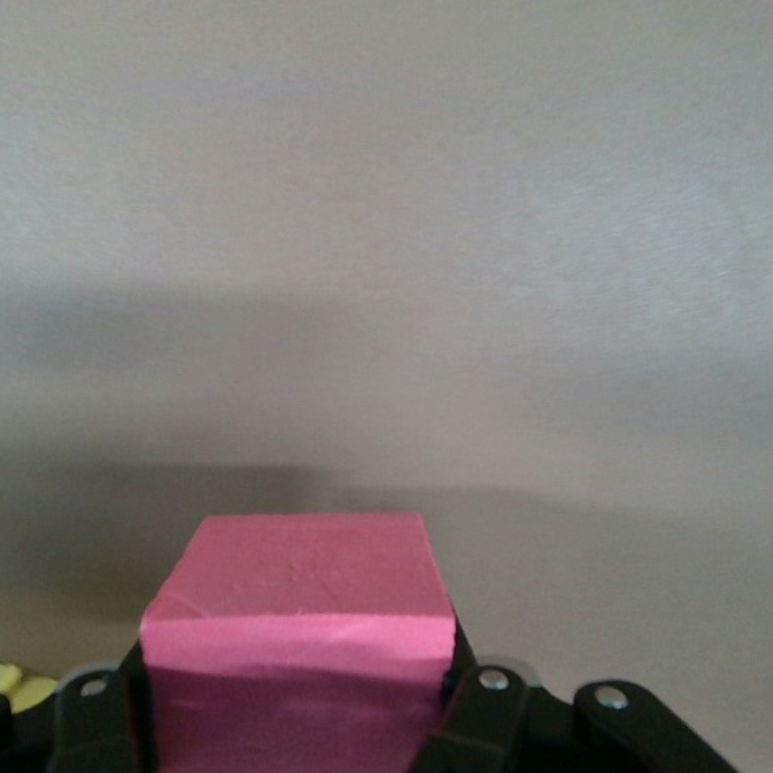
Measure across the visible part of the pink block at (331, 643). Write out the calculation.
Physical span ≈ 5.8 cm
Endpoints: (142, 643), (453, 643)
Apparent span = 453 − 142 = 311 px
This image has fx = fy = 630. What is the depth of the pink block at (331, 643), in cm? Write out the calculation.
Distance from the camera = focal length × physical span / apparent span = 630 × 5.8 / 311 = 11.7 cm
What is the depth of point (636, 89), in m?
0.205
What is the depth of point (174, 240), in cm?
22.2
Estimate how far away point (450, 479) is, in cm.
23.1
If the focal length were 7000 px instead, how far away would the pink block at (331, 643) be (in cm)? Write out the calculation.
Distance from the camera = focal length × physical span / apparent span = 7000 × 5.8 / 311 = 130.5 cm
